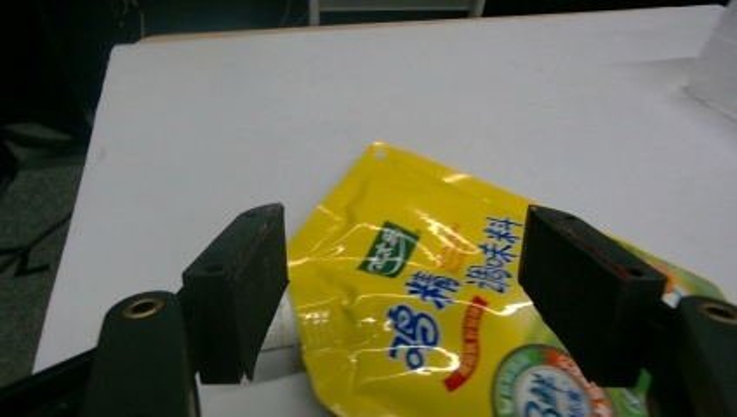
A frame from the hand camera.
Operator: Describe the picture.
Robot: An open black gripper is over a shiny yellow pouch with Chinese writing, which lies on a white table.
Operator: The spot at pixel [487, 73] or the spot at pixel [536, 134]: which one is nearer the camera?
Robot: spot at pixel [536, 134]
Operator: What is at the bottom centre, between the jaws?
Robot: a yellow seasoning pouch
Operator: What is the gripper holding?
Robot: The gripper doesn't appear to be holding anything; its jaws are open over a yellow pouch.
